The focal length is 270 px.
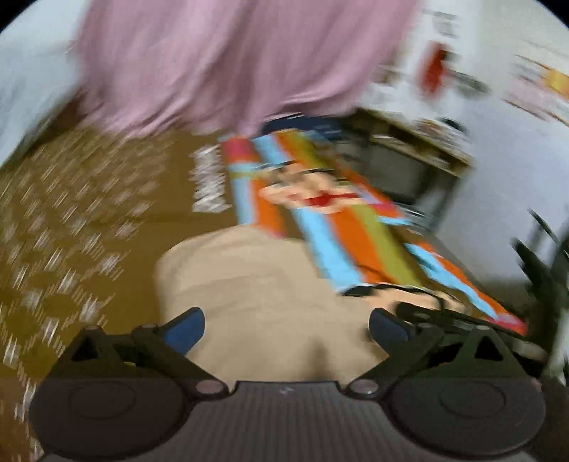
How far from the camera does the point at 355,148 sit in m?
1.274

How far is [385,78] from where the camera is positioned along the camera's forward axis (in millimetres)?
1440

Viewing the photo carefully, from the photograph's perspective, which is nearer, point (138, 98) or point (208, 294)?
point (208, 294)

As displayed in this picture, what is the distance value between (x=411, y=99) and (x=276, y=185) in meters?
1.549

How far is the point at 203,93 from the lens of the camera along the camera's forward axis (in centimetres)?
107.1

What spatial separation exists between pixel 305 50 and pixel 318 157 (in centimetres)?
71.4

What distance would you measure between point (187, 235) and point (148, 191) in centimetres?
20.2

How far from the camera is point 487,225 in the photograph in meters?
1.589

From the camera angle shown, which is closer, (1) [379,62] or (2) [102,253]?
(2) [102,253]

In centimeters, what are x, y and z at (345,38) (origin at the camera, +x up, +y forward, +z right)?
(122.2, 115.9, 34.1)

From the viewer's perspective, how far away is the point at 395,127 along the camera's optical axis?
1.355 m

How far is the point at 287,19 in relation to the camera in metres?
0.987

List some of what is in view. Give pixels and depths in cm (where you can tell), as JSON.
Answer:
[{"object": "pink curtain", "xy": [231, 60], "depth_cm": 101.2}, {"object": "beige garment", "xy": [256, 295]}]

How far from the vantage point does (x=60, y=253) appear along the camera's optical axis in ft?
1.105

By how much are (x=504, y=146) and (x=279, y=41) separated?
1712 mm

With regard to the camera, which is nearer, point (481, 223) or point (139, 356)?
point (139, 356)

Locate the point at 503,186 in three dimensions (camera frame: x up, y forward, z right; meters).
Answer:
(0.449, 1.434, 1.598)

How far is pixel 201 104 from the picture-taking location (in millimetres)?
1109
